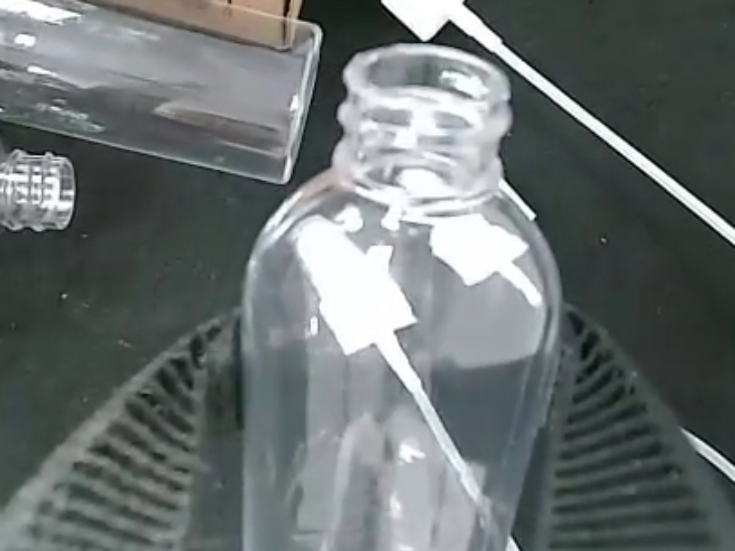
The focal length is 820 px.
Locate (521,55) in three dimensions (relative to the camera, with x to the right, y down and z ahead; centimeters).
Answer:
(4.5, -6.4, 23.6)

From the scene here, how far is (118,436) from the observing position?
0.328 feet

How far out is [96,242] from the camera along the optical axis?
0.22m

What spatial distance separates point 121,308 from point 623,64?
158 millimetres

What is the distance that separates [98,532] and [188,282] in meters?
0.14

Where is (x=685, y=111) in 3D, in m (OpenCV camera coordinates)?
(0.093, -0.048, 0.239)

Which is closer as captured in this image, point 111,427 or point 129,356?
point 111,427

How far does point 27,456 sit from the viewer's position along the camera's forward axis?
210 mm

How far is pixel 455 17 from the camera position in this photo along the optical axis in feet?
0.72

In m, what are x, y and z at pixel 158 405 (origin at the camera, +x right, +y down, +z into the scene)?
(-0.027, 0.017, 0.106)

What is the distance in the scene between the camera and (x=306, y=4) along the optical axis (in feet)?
0.76

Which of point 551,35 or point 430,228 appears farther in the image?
point 551,35

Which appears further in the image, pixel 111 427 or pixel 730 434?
pixel 730 434

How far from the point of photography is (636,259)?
232mm

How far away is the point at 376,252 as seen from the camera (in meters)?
0.11

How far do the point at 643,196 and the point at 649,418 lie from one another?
0.474ft

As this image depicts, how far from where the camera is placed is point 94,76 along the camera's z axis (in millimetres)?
188

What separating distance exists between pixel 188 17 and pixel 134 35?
0.01m

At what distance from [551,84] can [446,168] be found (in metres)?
0.14

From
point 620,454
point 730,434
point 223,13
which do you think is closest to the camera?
point 620,454

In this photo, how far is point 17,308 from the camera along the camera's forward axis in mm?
215

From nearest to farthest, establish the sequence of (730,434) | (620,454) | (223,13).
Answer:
(620,454)
(223,13)
(730,434)

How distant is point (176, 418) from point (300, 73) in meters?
0.11
